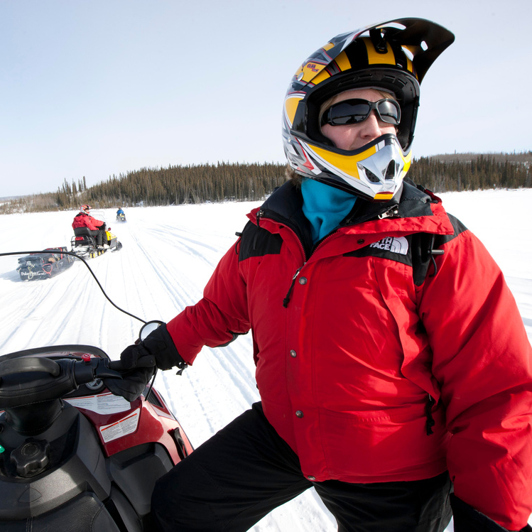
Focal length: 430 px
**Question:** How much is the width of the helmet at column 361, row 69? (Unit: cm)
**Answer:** 24.2 centimetres.

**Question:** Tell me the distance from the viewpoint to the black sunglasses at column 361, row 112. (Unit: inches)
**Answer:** 30.9 inches.

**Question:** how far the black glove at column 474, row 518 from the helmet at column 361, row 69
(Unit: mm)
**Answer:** 736 millimetres.

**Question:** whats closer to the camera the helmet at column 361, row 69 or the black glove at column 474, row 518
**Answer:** The black glove.

